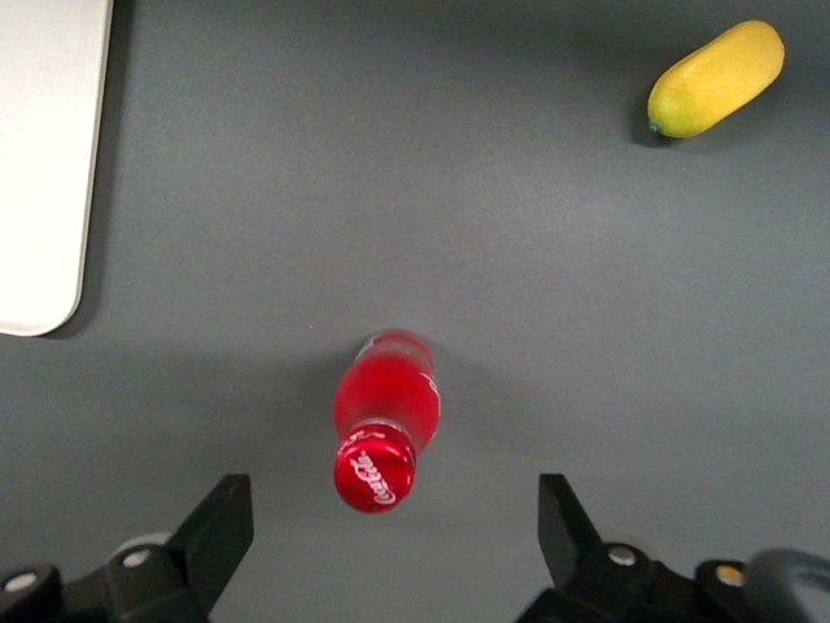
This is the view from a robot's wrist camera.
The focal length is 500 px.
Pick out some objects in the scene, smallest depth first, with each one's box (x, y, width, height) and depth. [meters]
red coca-cola bottle: [333, 330, 107, 183], 0.166 m
yellow papaya: [647, 21, 138, 117], 0.294 m
white tray: [0, 0, 112, 336], 0.319 m

